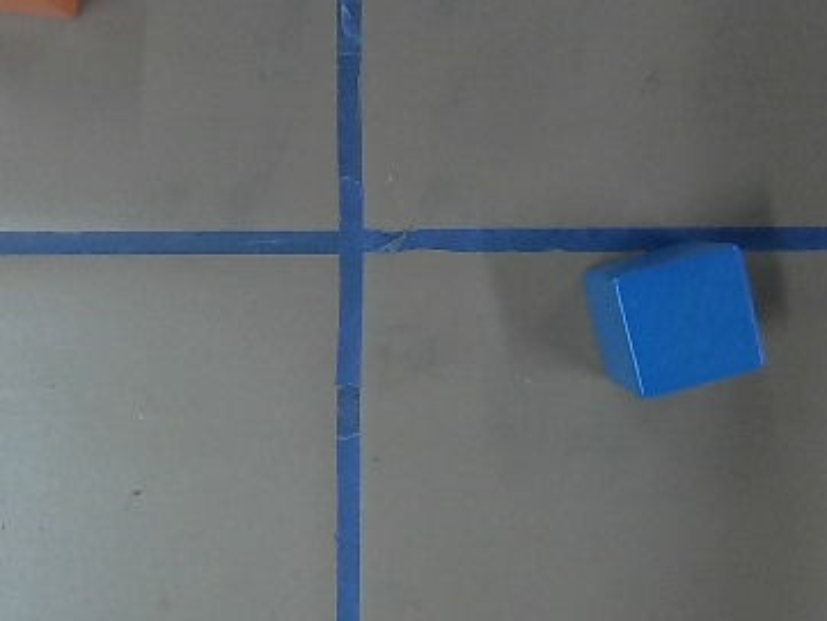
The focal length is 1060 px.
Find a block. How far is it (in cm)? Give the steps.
Pixel: (672, 312)
Edge pixels: (598, 337), (752, 300)
Size in the image = sqrt((752 - 598)**2 + (337 - 300)**2) = 158 px
True size ~ 5.9 cm
Depth = focal length * true size / size in the image = 1060 * 5.9 / 158 = 39.6 cm
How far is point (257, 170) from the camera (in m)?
0.448
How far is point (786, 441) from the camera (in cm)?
46.3
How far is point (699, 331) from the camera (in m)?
0.405
